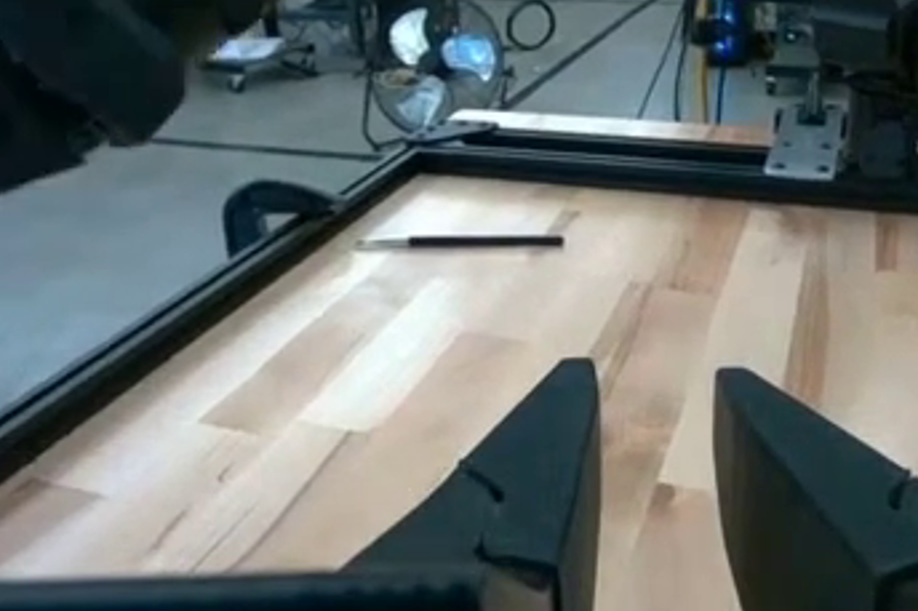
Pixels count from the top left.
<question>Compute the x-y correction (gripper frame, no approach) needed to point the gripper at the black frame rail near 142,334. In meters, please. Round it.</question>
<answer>Move 0.24 m left and 0.14 m down.</answer>
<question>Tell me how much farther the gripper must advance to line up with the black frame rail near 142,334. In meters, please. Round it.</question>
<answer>0.31 m more.</answer>
